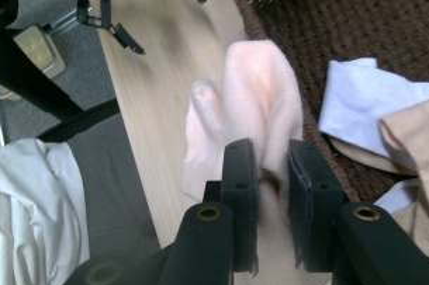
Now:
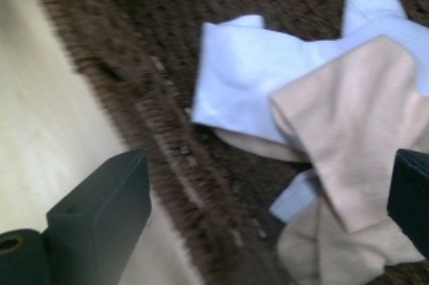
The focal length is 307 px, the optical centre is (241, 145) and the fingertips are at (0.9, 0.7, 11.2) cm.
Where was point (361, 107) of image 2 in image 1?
out of view
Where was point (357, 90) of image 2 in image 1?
out of view
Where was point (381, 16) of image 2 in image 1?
out of view
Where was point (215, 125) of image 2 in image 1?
[335, 136]
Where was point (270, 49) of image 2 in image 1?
[382, 85]
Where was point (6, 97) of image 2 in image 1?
[167, 99]
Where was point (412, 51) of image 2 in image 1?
out of view
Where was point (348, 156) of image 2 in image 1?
out of view
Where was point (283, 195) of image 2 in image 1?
[383, 198]
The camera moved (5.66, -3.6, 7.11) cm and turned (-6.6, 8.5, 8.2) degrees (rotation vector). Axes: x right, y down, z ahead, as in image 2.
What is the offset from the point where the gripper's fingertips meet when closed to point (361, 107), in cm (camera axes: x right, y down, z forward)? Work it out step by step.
In image 1: out of view, so can't triangulate
Depth ≈ 17.7 cm
Right of the camera = (x - centre x) * depth / focal length = (361 - 241) * 17.7 / 307 = 6.9 cm
Down from the camera = (y - centre y) * depth / focal length = (107 - 145) * 17.7 / 307 = -2.2 cm
From the fingertips = (right, down, depth) - fingertips = (6.9, -2.2, 17.7) - (0.9, 0.7, 11.2) = (6.0, -2.9, 6.5) cm
Between the fingers? no
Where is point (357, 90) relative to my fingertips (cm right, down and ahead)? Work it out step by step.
In image 1: out of view, so can't triangulate
Depth ≈ 18.0 cm
Right of the camera = (x - centre x) * depth / focal length = (357 - 241) * 18.0 / 307 = 6.8 cm
Down from the camera = (y - centre y) * depth / focal length = (90 - 145) * 18.0 / 307 = -3.2 cm
From the fingertips = (right, down, depth) - fingertips = (6.8, -3.2, 18.0) - (0.9, 0.7, 11.2) = (5.9, -3.9, 6.8) cm
Between the fingers? no
